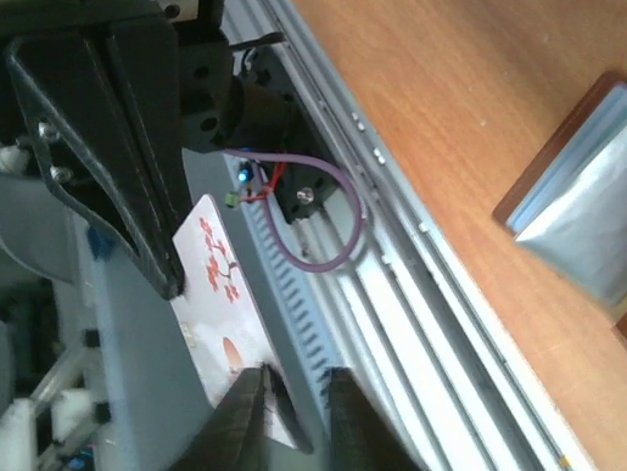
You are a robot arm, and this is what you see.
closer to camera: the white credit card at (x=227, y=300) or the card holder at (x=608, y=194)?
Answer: The white credit card is nearer.
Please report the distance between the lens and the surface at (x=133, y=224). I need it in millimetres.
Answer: Depth: 128 millimetres.
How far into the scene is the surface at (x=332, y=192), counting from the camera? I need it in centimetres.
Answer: I'd say 40.8 centimetres.
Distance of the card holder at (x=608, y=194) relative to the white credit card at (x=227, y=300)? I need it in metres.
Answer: 0.213 metres or so.
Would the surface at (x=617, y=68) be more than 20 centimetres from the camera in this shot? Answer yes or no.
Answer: yes
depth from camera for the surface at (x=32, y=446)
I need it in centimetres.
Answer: Around 79.3 centimetres.
